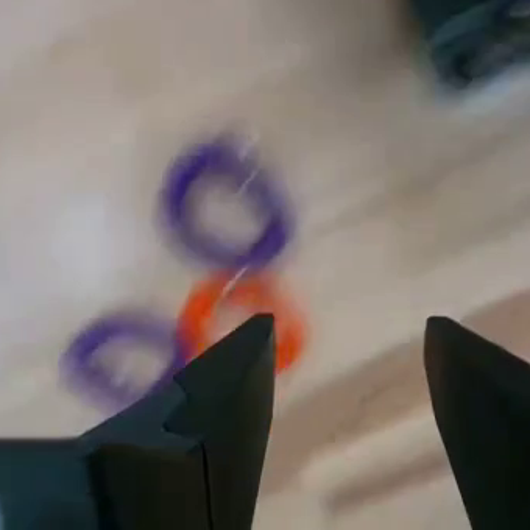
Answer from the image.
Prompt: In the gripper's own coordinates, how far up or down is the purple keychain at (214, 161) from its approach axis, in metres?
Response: Up by 0.021m.

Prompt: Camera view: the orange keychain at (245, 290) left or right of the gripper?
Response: Left.

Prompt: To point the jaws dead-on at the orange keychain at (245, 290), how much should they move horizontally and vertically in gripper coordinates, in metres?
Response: Left by 0.041m / down by 0.037m.

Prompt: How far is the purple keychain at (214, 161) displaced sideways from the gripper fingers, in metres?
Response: Left by 0.051m.

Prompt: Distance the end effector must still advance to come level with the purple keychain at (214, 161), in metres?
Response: 0.110m.

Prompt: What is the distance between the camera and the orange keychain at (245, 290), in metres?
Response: 0.227m.

